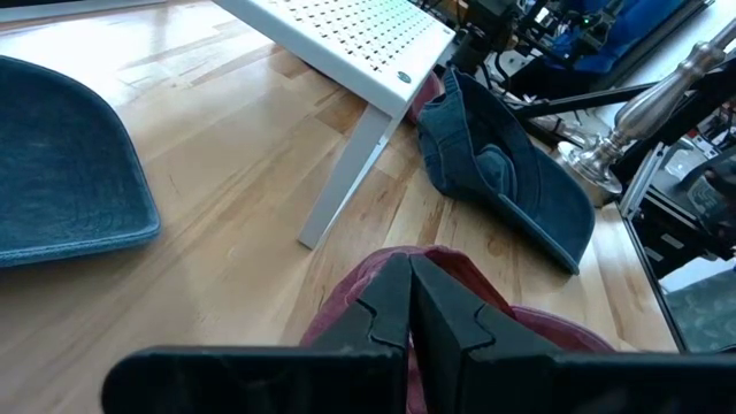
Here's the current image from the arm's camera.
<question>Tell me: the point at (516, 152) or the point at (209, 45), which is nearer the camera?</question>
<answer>The point at (209, 45), I think.</answer>
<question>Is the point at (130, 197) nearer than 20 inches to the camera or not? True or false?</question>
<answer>True</answer>
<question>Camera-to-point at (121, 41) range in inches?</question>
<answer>Estimated at 13.5 inches.</answer>
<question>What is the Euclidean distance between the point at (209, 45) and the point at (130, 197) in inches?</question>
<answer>Approximately 9.8 inches.</answer>
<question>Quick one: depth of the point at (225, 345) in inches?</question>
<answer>Around 8.1 inches.</answer>
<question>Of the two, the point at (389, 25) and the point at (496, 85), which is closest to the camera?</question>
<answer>The point at (389, 25), by the look of it.</answer>
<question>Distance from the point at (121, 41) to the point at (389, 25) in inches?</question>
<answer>Looks like 10.2 inches.</answer>
